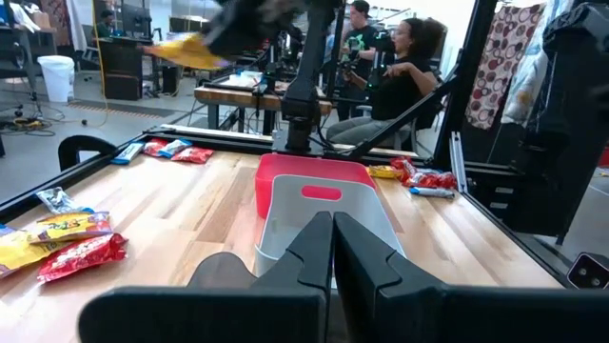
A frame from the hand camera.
Nudge the crinkled red packet at x=93, y=252 a little rightward in the picture: are the yellow candy packet at x=185, y=50 and the crinkled red packet at x=93, y=252 then closer together or further apart?
Closer together.
If you pan a magnifier upward starting at the photo's bottom edge, which of the yellow candy packet at x=185, y=50 or the crinkled red packet at x=93, y=252 does it pass over first?
The crinkled red packet.
Suppose a coordinate system puts the crinkled red packet at x=93, y=252 at a higher x than the yellow candy packet at x=185, y=50. Toward which image side, right or left, does x increase?
Left.
If you spun the picture half a turn, which of the crinkled red packet at x=93, y=252 or the yellow candy packet at x=185, y=50 would sit higher in the frame?
The crinkled red packet.
